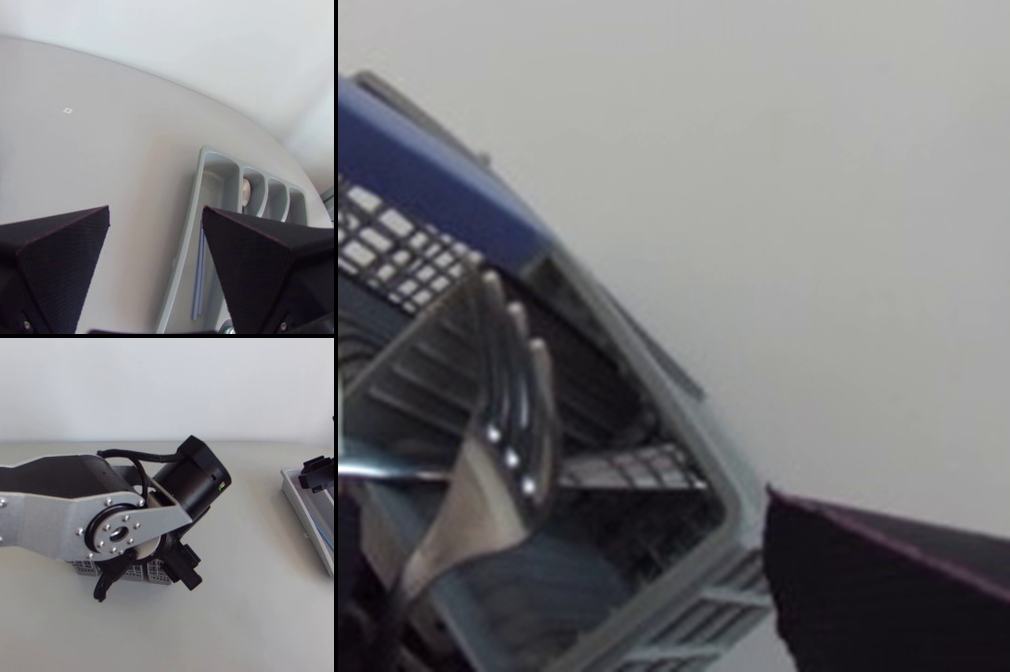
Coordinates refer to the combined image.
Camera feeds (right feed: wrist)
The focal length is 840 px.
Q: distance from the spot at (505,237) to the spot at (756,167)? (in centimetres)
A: That's roughly 15.1 centimetres.
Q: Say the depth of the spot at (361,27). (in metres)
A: Around 0.382 metres.
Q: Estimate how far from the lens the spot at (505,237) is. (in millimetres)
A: That's 154 millimetres.
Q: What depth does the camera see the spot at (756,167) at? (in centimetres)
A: The depth is 28.6 centimetres.
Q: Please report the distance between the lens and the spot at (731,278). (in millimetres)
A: The spot at (731,278) sits about 276 millimetres away.
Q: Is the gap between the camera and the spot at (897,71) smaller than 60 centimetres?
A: yes
